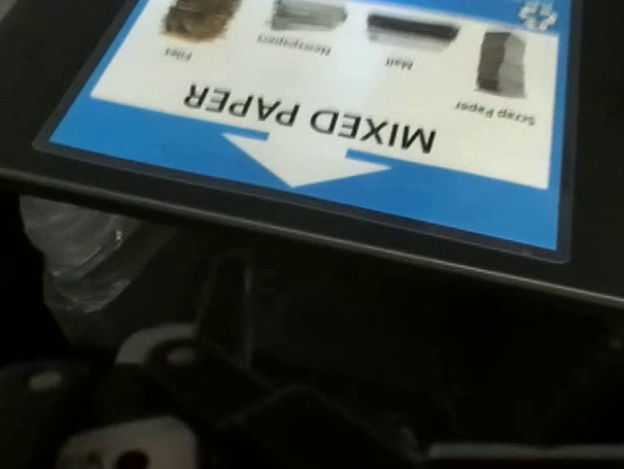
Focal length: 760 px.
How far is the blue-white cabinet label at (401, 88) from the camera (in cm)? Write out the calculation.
Real span ≈ 28.3 cm
Edges: (117, 23), (566, 127)
Apparent span = √((566 − 117)² + (127 − 23)²) = 461 px
Depth = focal length × real span / apparent span = 760 × 28.3 / 461 = 46.7 cm
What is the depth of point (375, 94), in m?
0.45
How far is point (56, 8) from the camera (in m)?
0.49
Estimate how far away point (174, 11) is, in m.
0.49
